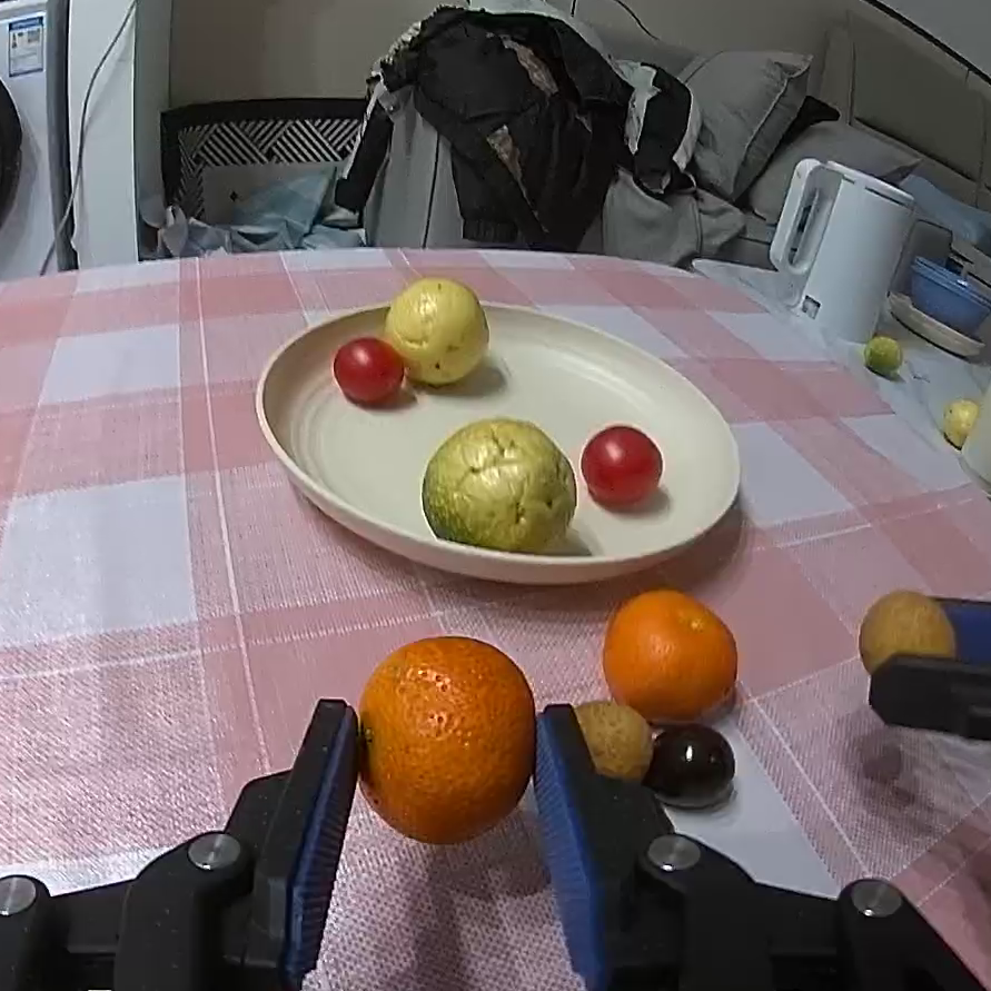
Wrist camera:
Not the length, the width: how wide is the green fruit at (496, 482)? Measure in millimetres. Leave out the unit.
46
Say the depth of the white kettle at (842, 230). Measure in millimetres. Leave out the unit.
703
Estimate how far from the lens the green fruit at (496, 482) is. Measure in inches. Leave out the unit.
7.7
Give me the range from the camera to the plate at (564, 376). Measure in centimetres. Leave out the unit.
33.4
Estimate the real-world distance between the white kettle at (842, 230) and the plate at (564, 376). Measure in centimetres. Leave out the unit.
66.3
